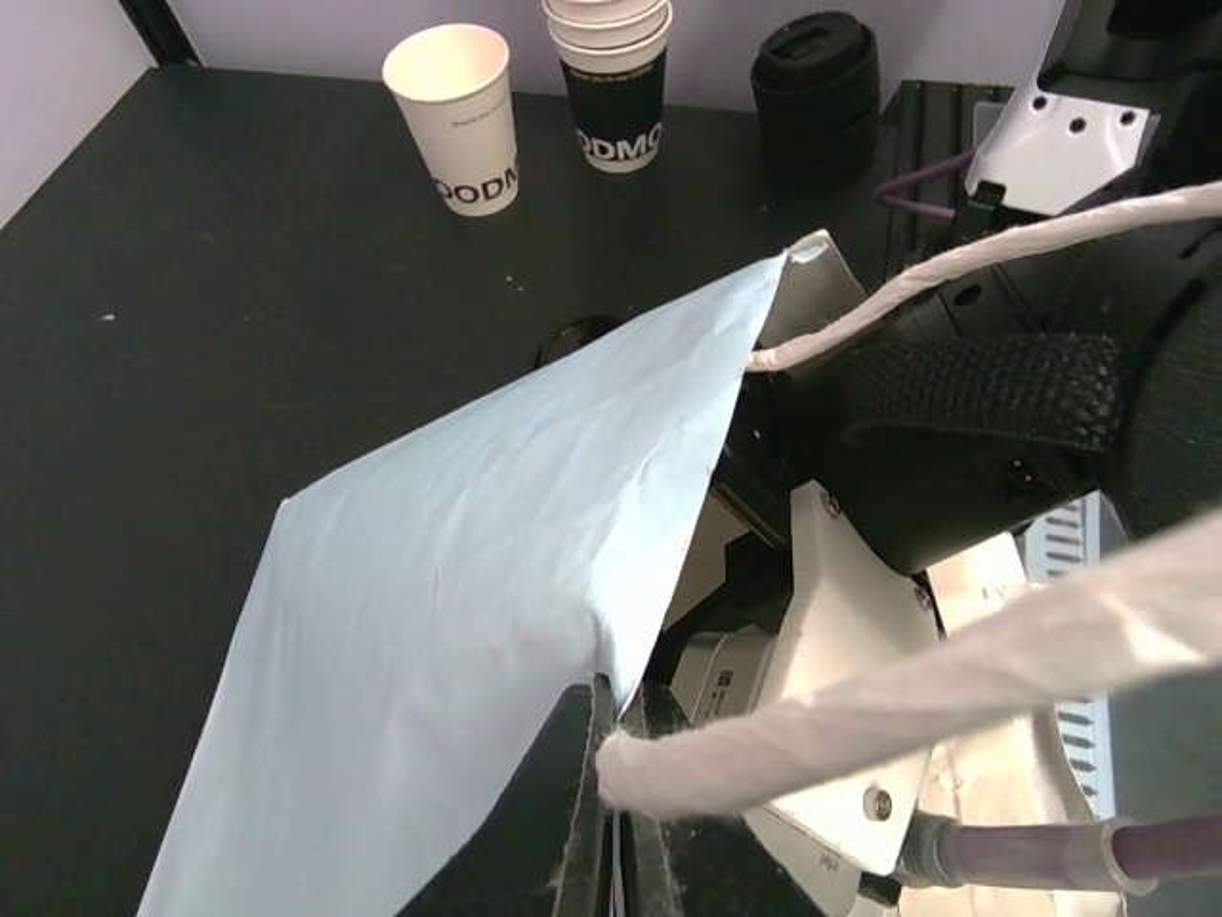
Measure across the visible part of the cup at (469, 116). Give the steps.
True size ≈ 7.2 cm
Endpoints: (416, 142), (509, 97)
Size in pixels = √((509 - 416)² + (142 - 97)²) = 103 px
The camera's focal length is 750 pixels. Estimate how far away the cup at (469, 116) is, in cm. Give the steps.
Depth = focal length × true size / size in pixels = 750 × 7.2 / 103 = 52.4 cm
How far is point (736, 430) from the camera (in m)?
0.157
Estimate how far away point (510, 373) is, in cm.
50.5
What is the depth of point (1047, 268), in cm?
14.3
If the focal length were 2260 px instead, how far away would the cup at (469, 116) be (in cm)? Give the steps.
Depth = focal length × true size / size in pixels = 2260 × 7.2 / 103 = 158.0 cm
